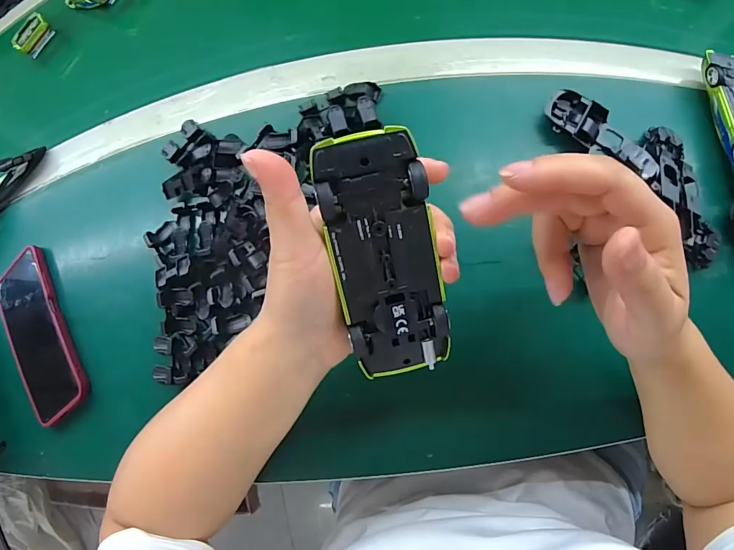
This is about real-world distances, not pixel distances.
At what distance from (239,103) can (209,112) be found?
2.8 cm

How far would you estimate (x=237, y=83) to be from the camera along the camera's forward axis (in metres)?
0.345

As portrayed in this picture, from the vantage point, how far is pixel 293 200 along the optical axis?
19.4cm

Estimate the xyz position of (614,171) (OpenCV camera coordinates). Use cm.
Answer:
(9.5, -4.4, 15.0)

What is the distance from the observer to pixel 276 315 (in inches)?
8.67

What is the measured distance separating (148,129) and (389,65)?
0.706 feet

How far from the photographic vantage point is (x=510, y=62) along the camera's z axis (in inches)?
12.57

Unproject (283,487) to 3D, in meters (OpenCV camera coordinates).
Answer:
(-0.217, 0.528, 1.008)

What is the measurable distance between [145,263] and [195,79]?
177 millimetres

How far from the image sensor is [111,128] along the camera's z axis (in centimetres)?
36.1

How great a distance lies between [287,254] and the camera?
0.204 m

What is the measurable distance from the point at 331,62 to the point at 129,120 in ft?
0.641

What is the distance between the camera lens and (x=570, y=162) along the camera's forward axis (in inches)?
6.05

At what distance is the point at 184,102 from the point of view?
35.1 cm

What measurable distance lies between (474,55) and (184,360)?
1.091 ft

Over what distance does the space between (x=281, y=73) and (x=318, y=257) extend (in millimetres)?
218

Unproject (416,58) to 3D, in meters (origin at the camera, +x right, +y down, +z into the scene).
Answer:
(0.037, -0.178, 0.329)

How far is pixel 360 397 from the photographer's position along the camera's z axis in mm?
303
